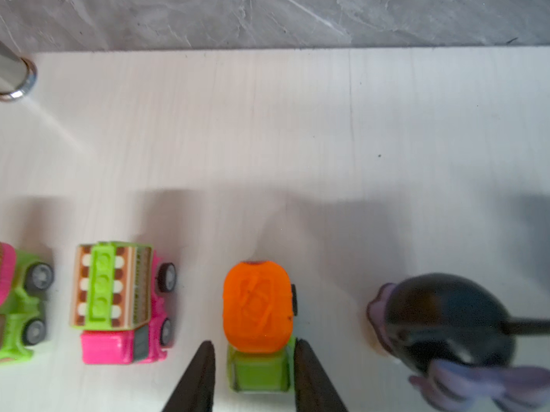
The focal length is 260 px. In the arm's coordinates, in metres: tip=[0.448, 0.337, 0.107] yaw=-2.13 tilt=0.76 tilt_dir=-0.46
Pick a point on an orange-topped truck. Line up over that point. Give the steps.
Orange-topped truck: at (258, 305)
Going straight down, the gripper lands at: (255, 355)
Error right in the image ≈ 0.002 m
Error up in the image ≈ 0.016 m
Image right, in the arm's axes = (cos(yaw), sin(yaw)) = (cos(-2.13), sin(-2.13)) = (-0.531, -0.848)
Image up, in the arm's axes = (-sin(yaw), cos(yaw)) = (0.848, -0.531)
Move = error right × image right + error up × image up = 0.002 × (-0.531, -0.848) + 0.016 × (0.848, -0.531) = (0.013, -0.010) m
Target = tip + move = (0.448, 0.337) + (0.013, -0.010) = (0.461, 0.327) m
Distance to move = √(0.013² + (-0.010)²) = 0.016 m
Lined up before moving (within 0.02 m)? 0.016 < 0.02, so yes
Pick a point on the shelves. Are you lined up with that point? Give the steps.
Shelves: at (293, 141)
Going straight down, the gripper lands at: (255, 355)
Error right in the image ≈ 0.017 m
Error up in the image ≈ 0.095 m
Image right, in the arm's axes = (cos(yaw), sin(yaw)) = (cos(-2.13), sin(-2.13)) = (-0.531, -0.848)
Image up, in the arm's axes = (-sin(yaw), cos(yaw)) = (0.848, -0.531)
Move = error right × image right + error up × image up = 0.017 × (-0.531, -0.848) + 0.095 × (0.848, -0.531) = (0.072, -0.065) m
Target = tip + move = (0.448, 0.337) + (0.072, -0.065) = (0.520, 0.272) m
Distance to move = √(0.072² + (-0.065)²) = 0.097 m
Lined up (within 0.02 m)? 0.097 ≥ 0.02, so no
